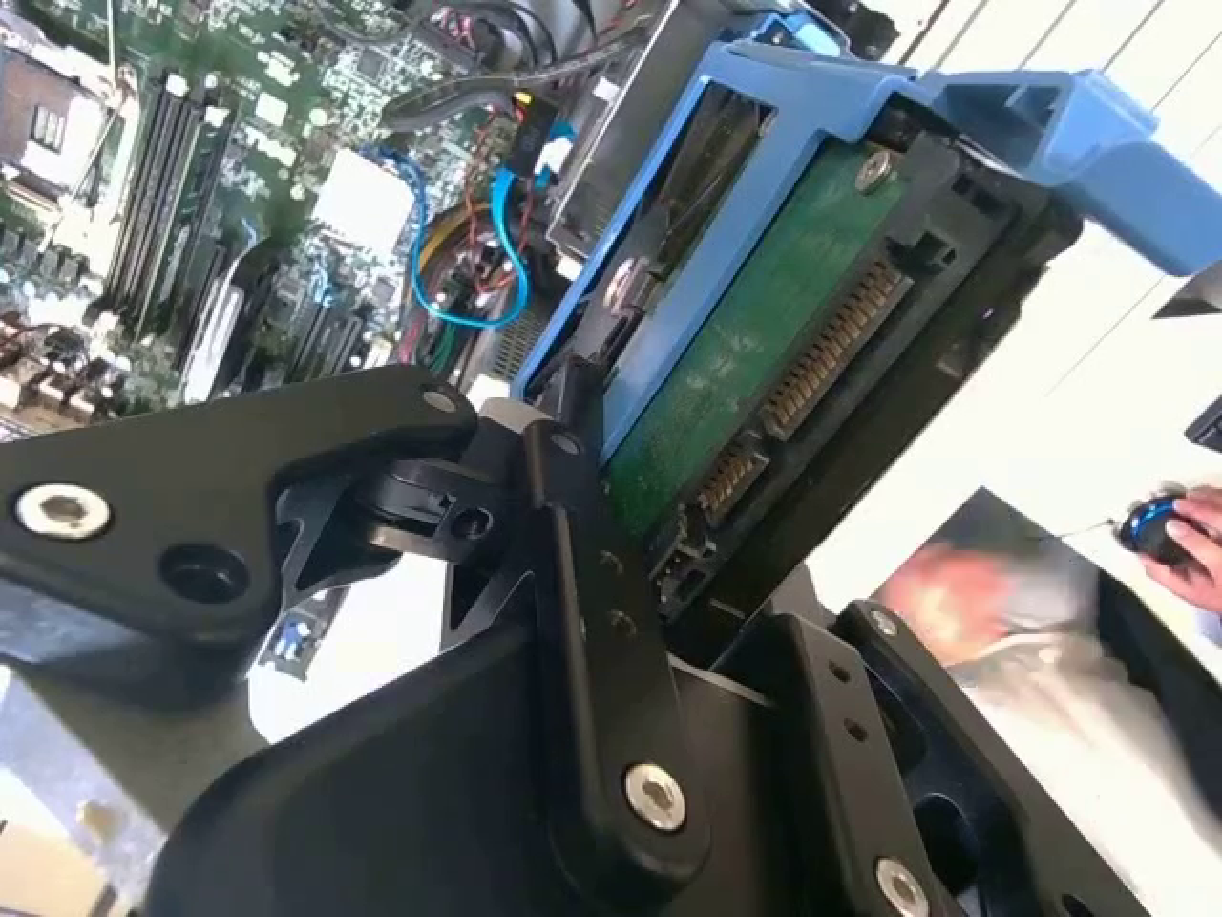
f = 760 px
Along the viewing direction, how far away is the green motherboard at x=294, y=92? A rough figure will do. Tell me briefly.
Maybe 38 centimetres.

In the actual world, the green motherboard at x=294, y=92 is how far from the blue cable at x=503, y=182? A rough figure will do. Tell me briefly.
Approximately 16 centimetres.

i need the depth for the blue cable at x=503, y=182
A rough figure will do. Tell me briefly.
The blue cable at x=503, y=182 sits about 31 centimetres away.

